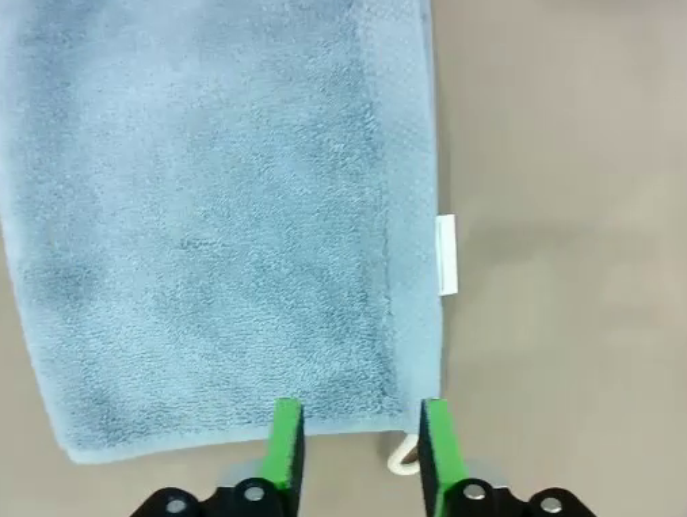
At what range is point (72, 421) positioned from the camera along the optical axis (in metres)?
0.192

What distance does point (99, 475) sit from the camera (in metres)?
0.199

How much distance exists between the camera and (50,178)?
0.566ft

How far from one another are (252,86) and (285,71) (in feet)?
0.042

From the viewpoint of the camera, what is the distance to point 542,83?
0.570 ft

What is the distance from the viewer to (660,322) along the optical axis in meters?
0.195

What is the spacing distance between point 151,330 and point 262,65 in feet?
0.363

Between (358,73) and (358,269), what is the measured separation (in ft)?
0.238

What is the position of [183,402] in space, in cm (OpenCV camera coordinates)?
(-6.7, 5.9, 19.1)

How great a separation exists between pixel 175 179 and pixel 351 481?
5.78 inches

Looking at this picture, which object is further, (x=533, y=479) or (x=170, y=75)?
(x=533, y=479)

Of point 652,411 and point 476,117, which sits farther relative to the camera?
point 652,411

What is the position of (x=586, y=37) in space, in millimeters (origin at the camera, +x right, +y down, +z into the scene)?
(98, -93, 170)

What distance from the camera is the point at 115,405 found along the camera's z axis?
0.626ft

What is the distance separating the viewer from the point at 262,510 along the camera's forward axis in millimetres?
90

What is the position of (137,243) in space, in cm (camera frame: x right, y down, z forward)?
(-8.0, -0.7, 17.9)

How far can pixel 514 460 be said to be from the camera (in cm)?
20.5

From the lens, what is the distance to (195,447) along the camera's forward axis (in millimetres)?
198

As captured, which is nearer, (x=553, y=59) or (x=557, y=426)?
(x=553, y=59)

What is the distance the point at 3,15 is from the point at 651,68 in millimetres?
282

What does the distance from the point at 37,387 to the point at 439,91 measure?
0.214 metres
